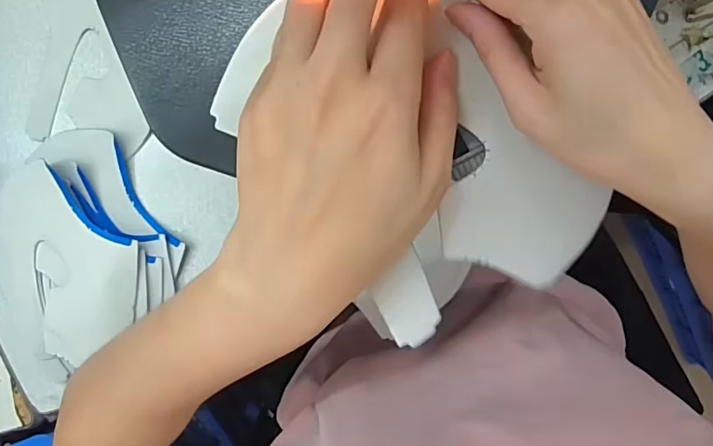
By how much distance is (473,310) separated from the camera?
1.398 ft

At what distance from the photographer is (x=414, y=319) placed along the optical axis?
0.244 meters

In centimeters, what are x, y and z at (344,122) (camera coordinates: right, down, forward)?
(-0.4, -3.3, 17.7)

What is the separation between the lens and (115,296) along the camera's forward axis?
40.2cm

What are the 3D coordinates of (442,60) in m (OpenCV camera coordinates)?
(0.035, -0.064, 0.205)

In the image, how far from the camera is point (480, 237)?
24.2 centimetres

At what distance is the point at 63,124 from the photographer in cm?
41.9

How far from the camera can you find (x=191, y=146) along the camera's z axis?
22.8cm

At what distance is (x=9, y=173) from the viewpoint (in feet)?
1.381

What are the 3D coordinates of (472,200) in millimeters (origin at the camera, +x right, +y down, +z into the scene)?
(51, -9, 232)

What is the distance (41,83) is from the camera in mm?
418

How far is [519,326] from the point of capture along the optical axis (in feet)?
1.229
